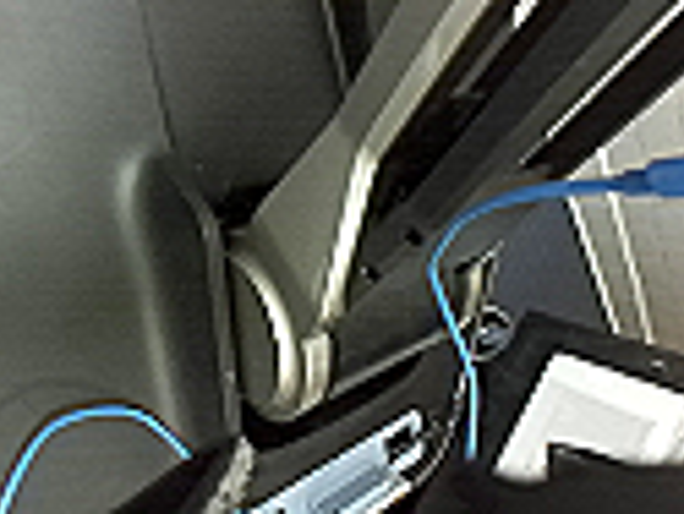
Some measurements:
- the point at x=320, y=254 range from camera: 9.9 in
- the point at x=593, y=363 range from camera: 36.6 in
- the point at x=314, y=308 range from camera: 10.3 in
